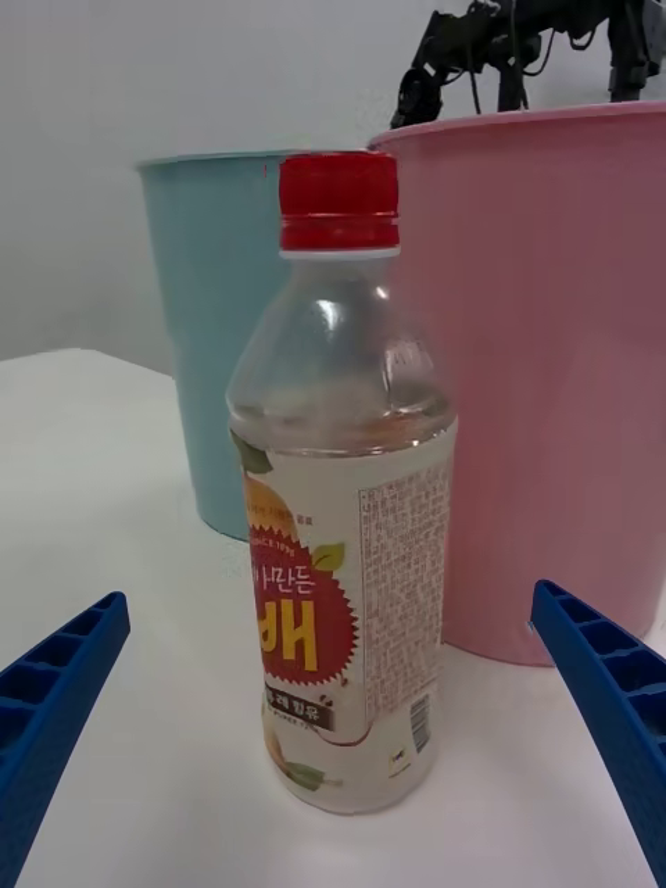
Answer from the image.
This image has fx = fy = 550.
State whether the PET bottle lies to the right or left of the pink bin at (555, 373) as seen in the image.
left

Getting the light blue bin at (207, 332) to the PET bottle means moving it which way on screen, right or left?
right

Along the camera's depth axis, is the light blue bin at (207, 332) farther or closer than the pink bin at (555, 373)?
farther

